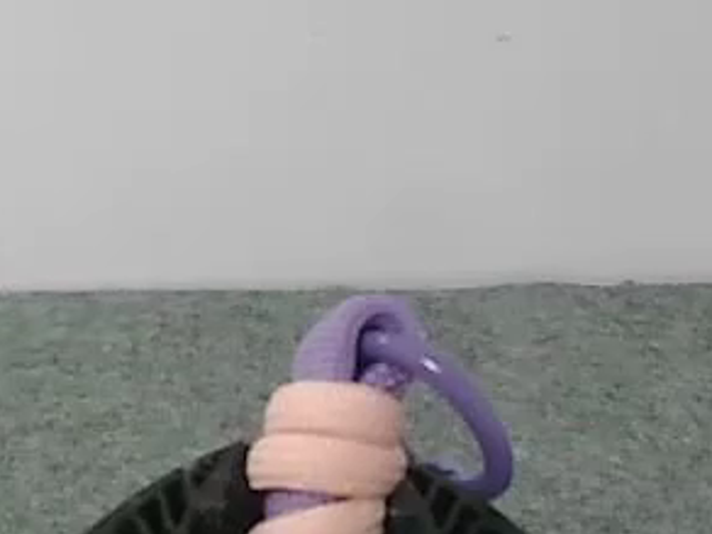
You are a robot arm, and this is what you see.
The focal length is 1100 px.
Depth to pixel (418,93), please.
The camera is separated from pixel (418,93) by 472 mm.

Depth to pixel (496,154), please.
The camera is separated from pixel (496,154) by 490 mm.

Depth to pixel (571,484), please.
The camera is separated from pixel (571,484) by 420 mm.

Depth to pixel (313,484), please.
The camera is separated from pixel (313,484) by 117 mm.

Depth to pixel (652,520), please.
The camera is separated from pixel (652,520) by 407 mm.

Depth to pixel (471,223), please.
The camera is separated from pixel (471,223) by 514 mm.

